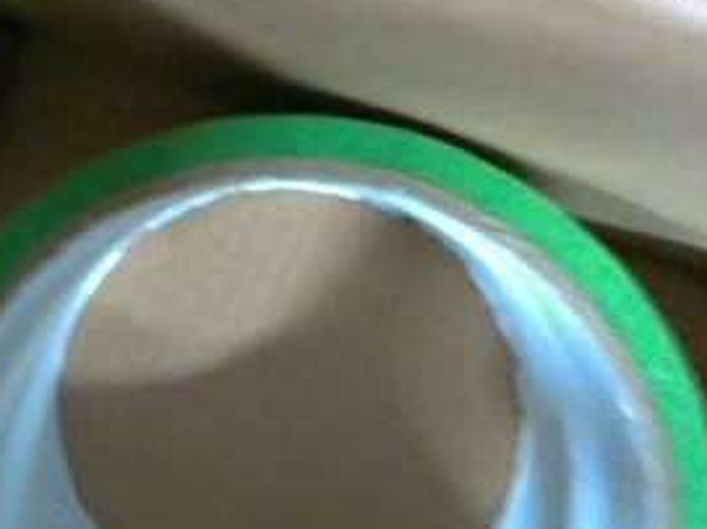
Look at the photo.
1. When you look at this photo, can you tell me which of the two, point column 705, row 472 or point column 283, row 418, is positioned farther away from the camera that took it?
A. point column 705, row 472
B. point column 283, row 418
B. point column 283, row 418
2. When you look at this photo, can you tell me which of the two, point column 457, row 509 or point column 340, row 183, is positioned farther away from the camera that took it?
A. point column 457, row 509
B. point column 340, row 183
A. point column 457, row 509
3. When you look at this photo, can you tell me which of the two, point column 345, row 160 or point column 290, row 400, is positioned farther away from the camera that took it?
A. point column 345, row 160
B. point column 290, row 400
B. point column 290, row 400
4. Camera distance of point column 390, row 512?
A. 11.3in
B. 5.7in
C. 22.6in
B. 5.7in
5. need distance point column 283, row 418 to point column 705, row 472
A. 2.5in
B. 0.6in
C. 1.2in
A. 2.5in
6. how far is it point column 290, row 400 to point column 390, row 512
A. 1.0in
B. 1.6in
A. 1.0in
